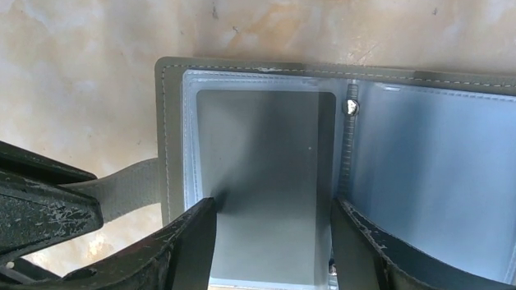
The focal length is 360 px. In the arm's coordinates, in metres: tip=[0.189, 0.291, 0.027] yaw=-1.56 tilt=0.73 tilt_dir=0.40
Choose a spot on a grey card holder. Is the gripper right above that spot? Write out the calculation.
Grey card holder: pixel (460, 154)
Going straight down, the gripper lands at: (273, 204)
Offset right in the picture ≈ 0.069 m
Offset up in the picture ≈ 0.025 m
Picture right, in the arm's axes = (cos(yaw), sin(yaw)) = (cos(-1.56), sin(-1.56)) = (0.011, -1.000)
Picture up, in the arm's axes = (-sin(yaw), cos(yaw)) = (1.000, 0.011)
Move = offset right × picture right + offset up × picture up = 0.069 × (0.011, -1.000) + 0.025 × (1.000, 0.011) = (0.026, -0.069) m
Goal = tip + move = (0.189, 0.291) + (0.026, -0.069) = (0.215, 0.222) m
Distance to move = √(0.026² + (-0.069)²) = 0.074 m
Lined up (within 0.02 m)? 0.074 ≥ 0.02, so no
